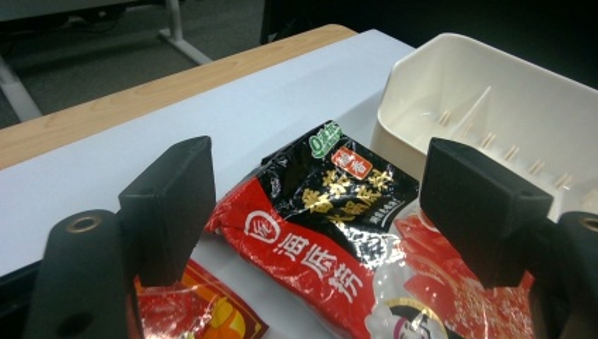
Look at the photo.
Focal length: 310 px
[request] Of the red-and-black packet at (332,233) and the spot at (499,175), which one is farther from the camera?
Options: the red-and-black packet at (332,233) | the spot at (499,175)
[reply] the red-and-black packet at (332,233)
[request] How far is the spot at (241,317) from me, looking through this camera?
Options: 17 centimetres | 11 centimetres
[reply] 17 centimetres
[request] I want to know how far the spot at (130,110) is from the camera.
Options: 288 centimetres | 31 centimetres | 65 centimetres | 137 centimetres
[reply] 31 centimetres
